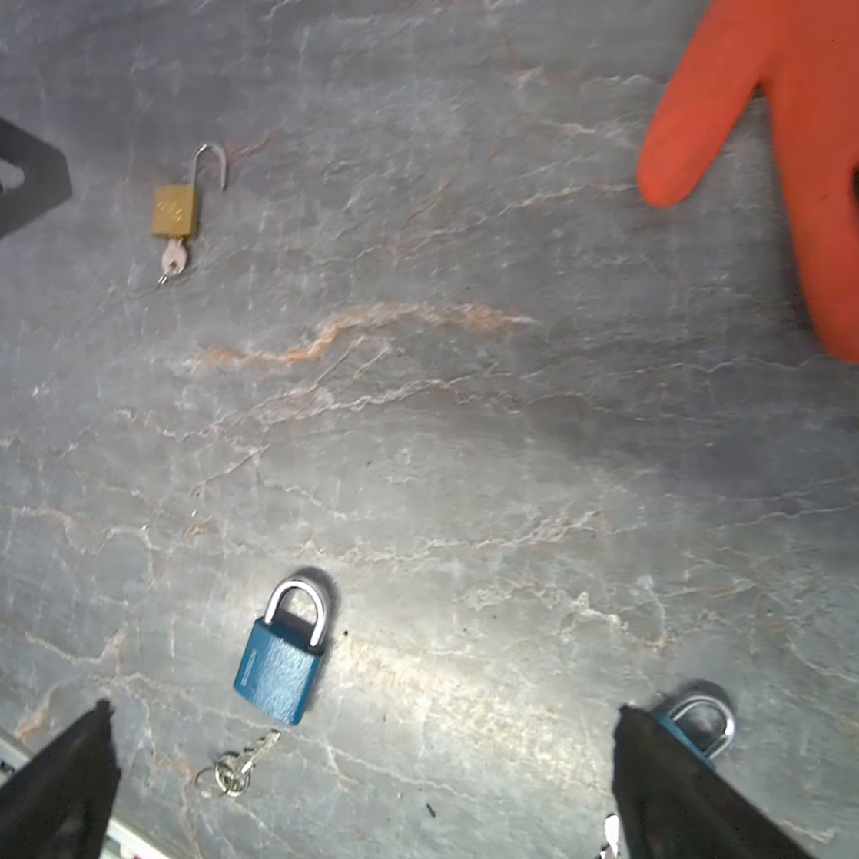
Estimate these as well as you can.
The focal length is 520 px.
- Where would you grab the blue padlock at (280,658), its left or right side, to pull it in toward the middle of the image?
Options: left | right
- right
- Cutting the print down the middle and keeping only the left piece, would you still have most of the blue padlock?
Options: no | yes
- yes
